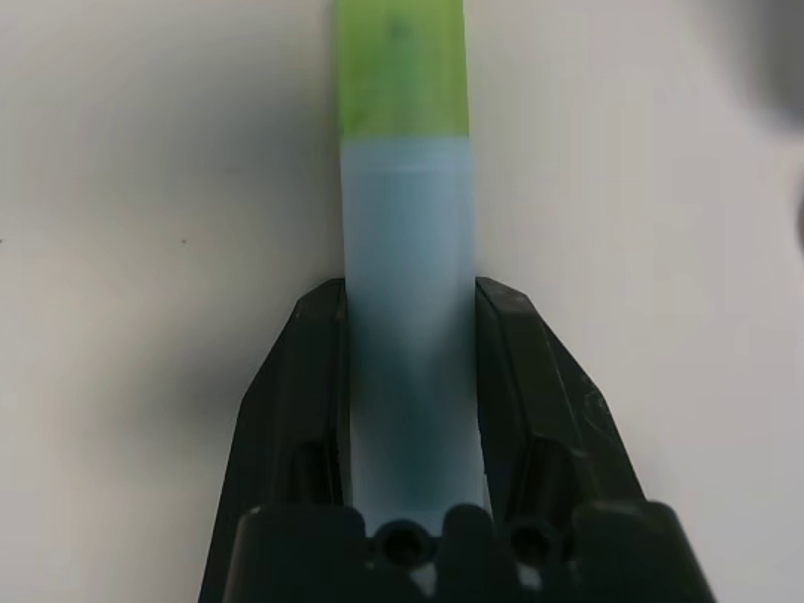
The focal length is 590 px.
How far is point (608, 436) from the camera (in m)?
0.08
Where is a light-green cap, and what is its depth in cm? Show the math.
Pixel: (399, 14)
Opposite edges: (337, 52), (463, 48)
Span in the image = sqrt((463 - 337)**2 + (52 - 48)**2) = 126 px
Real span ~ 2.3 cm
Depth = focal length * real span / span in the image = 590 * 2.3 / 126 = 10.8 cm
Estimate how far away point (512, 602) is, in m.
0.06
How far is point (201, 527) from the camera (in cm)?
11.9
